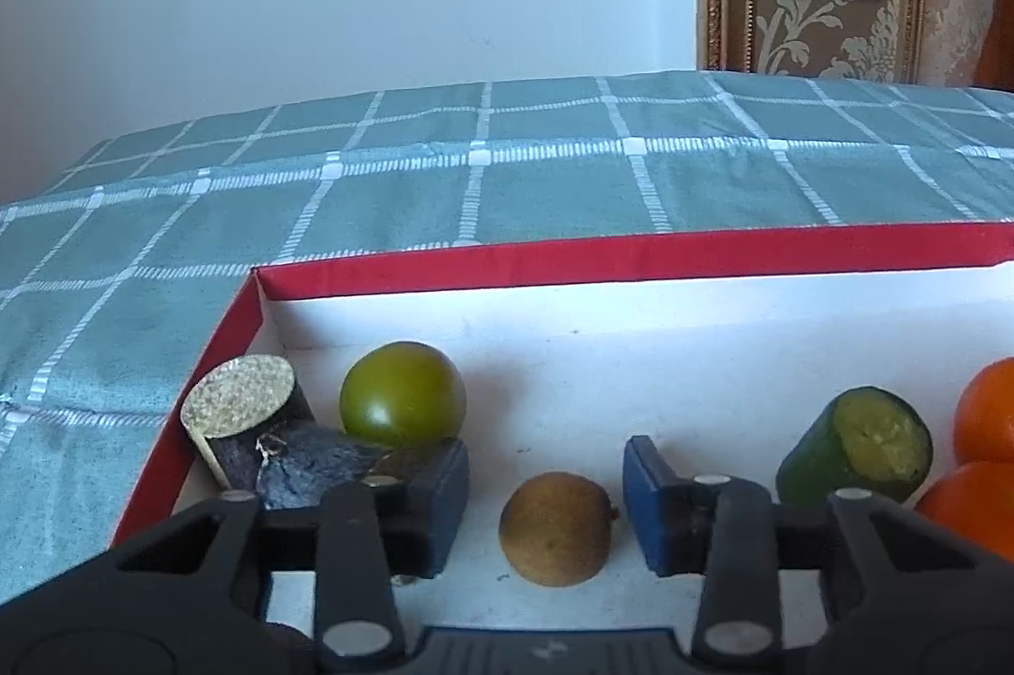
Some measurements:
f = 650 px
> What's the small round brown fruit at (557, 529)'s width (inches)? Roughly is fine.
Something like 1 inch.
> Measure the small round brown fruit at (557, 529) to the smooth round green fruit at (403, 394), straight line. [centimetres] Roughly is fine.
Just about 5 centimetres.
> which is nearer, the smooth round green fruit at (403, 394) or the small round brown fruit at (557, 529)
The small round brown fruit is in front.
